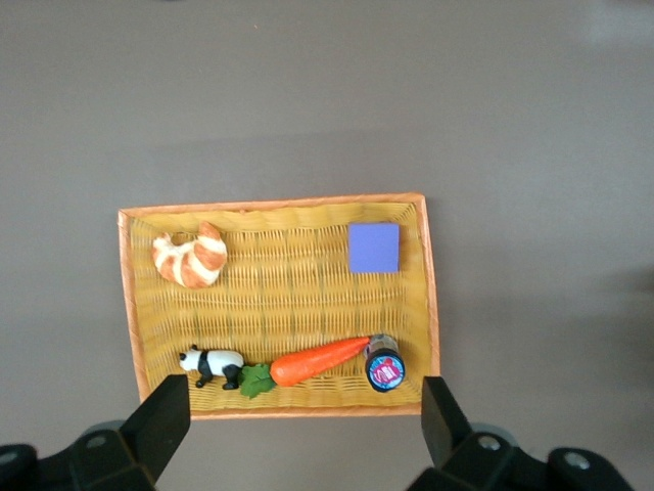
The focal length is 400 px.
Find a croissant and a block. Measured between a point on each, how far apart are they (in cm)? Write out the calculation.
Croissant: at (194, 263), depth: about 51.8 cm
Block: at (373, 240), depth: about 49.2 cm
Difference in the image plane: about 23.3 cm
Depth difference = 51.8 - 49.2 = 2.6 cm
Straight-line distance = sqrt(difference in the image plane^2 + depth difference^2) = sqrt(23.3^2 + 2.6^2) = 23.4 cm
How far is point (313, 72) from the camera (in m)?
0.549
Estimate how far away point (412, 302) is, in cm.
52.9
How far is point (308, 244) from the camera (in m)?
0.559
